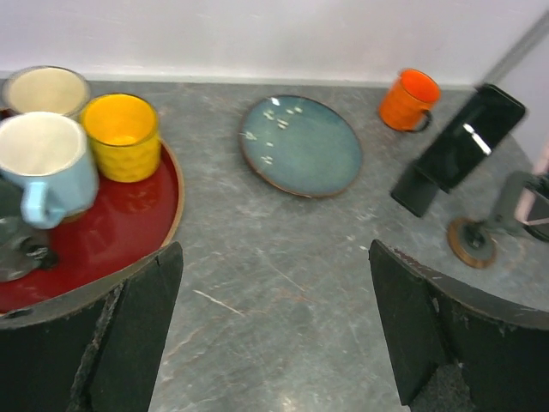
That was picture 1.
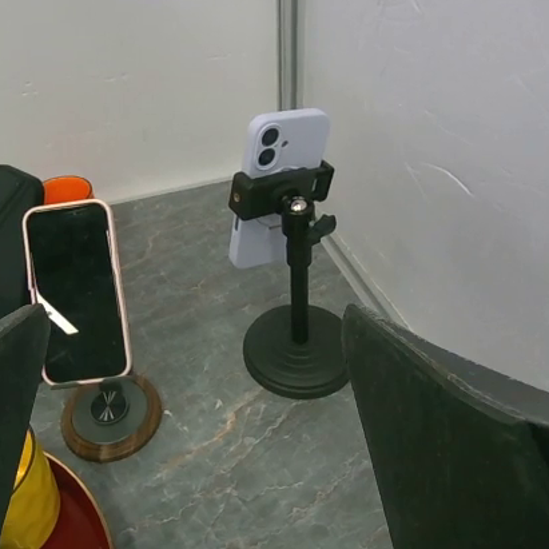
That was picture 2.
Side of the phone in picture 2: left.
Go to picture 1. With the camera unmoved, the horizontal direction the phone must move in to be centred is left.
